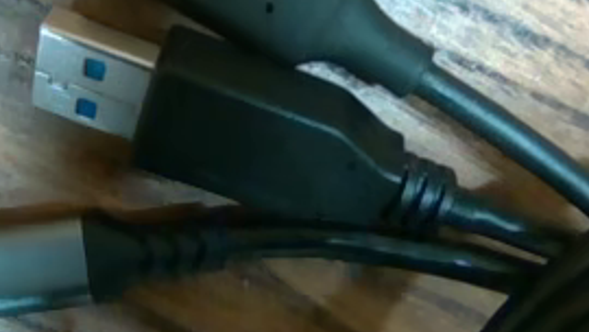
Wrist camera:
**Question:** Between point (193,175) and point (491,3), what's the distance, in centimetres?
**Answer:** 4.3

**Question:** Estimate the distance between the camera and point (302,132). Give it in centimetres.
**Answer:** 7.6

**Question:** If you measured straight from point (245,169) to point (57,265) with a ruler, what would you get, in centimetres?
**Answer:** 2.4

**Question:** Find the distance between point (437,171) and the camera. Give it in centimetres.
**Answer:** 8.3

**Question:** How far is point (245,169) from me, looking through this camera, in centimetres?
**Answer:** 7.8

**Question:** What's the distance from my viewpoint to point (199,49), in centimetres?
**Answer:** 7.5

